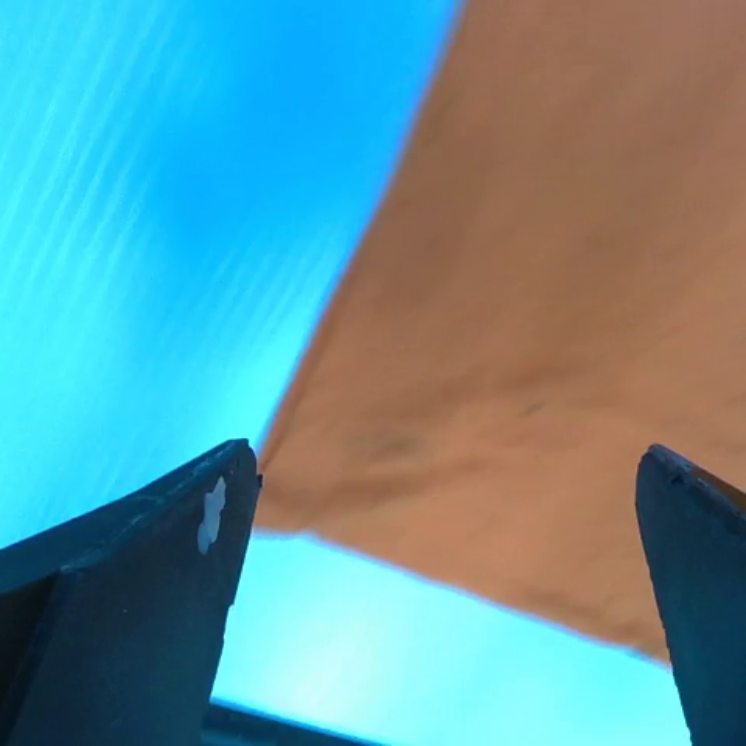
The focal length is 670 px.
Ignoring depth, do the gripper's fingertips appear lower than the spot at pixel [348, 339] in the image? Yes.
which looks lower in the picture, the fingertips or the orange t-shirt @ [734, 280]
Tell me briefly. In the picture, the fingertips appear lower than the orange t-shirt @ [734, 280].
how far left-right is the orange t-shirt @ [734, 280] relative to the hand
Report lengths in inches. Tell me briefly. Probably 3.9 in right.
